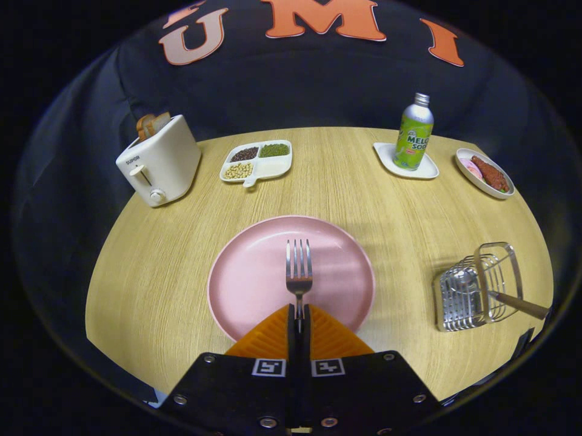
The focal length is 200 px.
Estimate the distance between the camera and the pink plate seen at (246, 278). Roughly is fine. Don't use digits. Two hundred forty-two millimetres
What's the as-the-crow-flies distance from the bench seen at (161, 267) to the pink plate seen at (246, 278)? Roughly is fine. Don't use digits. One hundred sixty-four millimetres
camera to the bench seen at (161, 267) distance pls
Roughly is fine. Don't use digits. Two hundred seventy-three millimetres
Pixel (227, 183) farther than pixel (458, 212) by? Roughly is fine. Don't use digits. One hundred twenty-seven millimetres
